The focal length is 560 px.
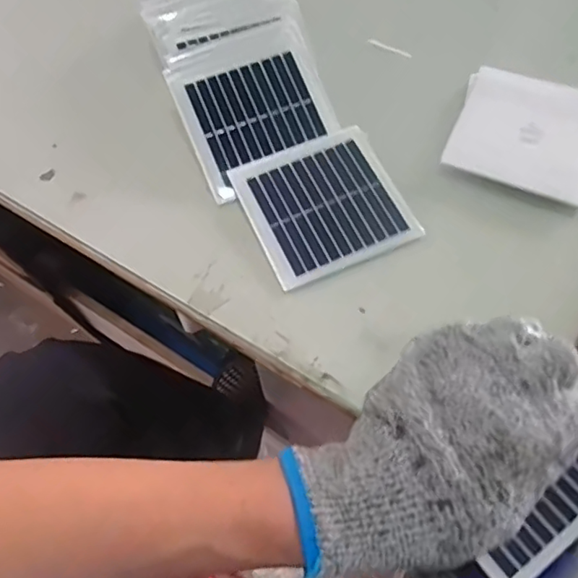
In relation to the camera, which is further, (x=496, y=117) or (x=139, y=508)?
(x=496, y=117)

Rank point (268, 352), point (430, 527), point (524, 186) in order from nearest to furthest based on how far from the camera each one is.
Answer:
point (430, 527) < point (268, 352) < point (524, 186)

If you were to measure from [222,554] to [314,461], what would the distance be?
0.181 feet

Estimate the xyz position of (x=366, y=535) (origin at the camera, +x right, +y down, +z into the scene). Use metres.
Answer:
(0.032, 0.103, 0.233)

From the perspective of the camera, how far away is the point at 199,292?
335 millimetres

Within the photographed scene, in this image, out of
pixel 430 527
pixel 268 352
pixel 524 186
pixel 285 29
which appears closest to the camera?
pixel 430 527

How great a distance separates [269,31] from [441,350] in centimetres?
26.6

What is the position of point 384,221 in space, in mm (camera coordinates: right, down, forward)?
(59, -42, 349)

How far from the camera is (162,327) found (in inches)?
34.70

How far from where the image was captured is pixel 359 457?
254 mm

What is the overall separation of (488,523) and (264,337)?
148 mm

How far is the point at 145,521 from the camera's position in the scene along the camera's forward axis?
0.232m

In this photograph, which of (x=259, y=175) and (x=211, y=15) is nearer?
(x=259, y=175)

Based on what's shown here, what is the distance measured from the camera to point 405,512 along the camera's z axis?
233 millimetres

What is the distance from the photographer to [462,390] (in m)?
0.244

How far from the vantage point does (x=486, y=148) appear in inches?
14.21

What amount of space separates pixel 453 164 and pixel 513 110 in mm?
57

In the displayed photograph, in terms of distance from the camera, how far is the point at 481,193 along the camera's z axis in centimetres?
36.3

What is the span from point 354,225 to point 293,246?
41mm

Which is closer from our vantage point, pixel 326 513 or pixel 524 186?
pixel 326 513

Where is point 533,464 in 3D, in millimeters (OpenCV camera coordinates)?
(101, 73, 231)

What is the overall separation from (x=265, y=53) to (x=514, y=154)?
0.182m

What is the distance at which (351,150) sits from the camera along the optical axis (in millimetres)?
374
